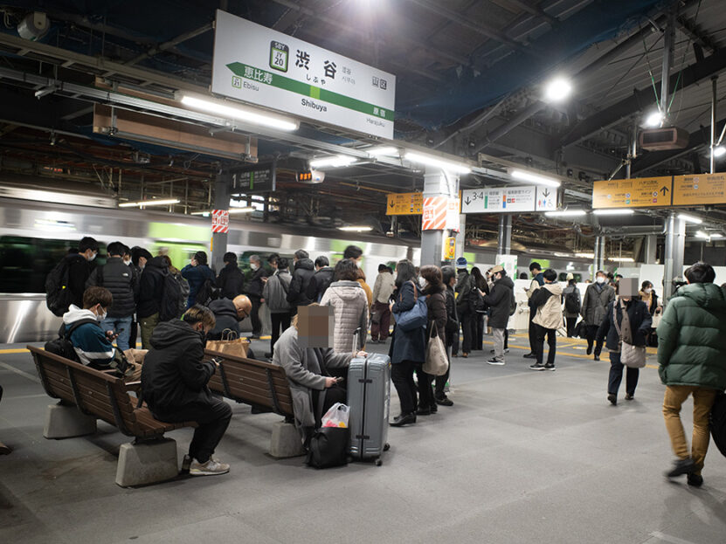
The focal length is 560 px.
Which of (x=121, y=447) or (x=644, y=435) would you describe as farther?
(x=644, y=435)

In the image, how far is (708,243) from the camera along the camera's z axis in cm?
2793

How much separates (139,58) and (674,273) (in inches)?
600

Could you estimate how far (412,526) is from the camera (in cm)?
344

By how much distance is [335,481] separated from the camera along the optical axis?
417 cm

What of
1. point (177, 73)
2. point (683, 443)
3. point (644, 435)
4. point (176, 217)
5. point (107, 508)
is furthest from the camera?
point (176, 217)

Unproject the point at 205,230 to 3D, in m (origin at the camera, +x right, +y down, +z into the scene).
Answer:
(-3.55, -0.93, 12.75)

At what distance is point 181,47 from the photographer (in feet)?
26.0

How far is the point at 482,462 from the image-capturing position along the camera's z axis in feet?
15.5

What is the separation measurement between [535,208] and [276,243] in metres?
6.23

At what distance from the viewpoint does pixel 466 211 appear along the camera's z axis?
13887mm

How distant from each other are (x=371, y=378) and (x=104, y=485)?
2065 millimetres

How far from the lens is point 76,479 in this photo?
401 centimetres

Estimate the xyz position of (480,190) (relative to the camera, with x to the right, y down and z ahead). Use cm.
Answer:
(291, -200, 1363)

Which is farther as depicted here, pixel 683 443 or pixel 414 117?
pixel 414 117

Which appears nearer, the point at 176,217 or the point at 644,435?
the point at 644,435

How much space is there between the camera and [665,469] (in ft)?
15.2

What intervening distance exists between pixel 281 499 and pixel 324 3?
6397 millimetres

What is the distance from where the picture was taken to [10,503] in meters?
3.59

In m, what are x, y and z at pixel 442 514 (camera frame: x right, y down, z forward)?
(0.52, 1.59, 3.62)

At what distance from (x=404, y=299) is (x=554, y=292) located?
16.1 ft

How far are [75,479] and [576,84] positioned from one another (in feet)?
36.4

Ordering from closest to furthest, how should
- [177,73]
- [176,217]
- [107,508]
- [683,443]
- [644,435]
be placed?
[107,508] < [683,443] < [644,435] < [177,73] < [176,217]
